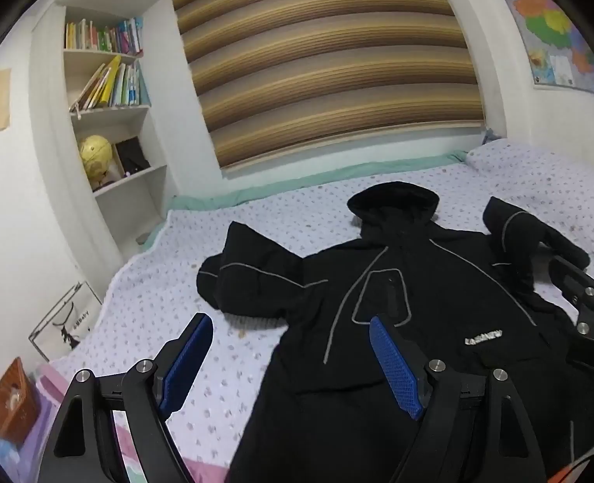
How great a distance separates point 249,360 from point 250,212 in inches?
28.68

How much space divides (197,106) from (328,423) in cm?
130.6

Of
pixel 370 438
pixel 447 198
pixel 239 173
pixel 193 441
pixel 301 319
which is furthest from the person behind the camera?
pixel 239 173

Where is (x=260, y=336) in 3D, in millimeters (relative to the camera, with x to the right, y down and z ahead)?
(-71, 183, 434)

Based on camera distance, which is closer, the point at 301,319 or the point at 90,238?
the point at 301,319

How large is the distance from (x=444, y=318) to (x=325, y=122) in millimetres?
940

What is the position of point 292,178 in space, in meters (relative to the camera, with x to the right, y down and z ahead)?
(-0.021, -0.311, 1.152)

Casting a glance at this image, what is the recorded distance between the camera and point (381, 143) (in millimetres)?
1020

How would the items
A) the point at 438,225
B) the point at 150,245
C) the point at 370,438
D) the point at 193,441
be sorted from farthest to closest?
the point at 150,245, the point at 438,225, the point at 193,441, the point at 370,438

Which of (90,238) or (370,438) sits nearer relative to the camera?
(370,438)

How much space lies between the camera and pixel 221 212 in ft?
3.633

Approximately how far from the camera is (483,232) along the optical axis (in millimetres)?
533

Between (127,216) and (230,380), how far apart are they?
1114mm

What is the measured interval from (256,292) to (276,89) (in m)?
0.920

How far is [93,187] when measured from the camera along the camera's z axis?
75.2cm

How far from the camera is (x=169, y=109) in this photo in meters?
1.000

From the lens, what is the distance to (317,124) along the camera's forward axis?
994 millimetres

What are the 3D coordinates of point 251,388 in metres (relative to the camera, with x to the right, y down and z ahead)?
(-0.074, 0.236, 0.328)

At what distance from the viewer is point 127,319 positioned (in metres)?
0.546

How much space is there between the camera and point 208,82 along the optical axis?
3.012ft

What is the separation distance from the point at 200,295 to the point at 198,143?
85.9 cm

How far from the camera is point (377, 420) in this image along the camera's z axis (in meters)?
0.219
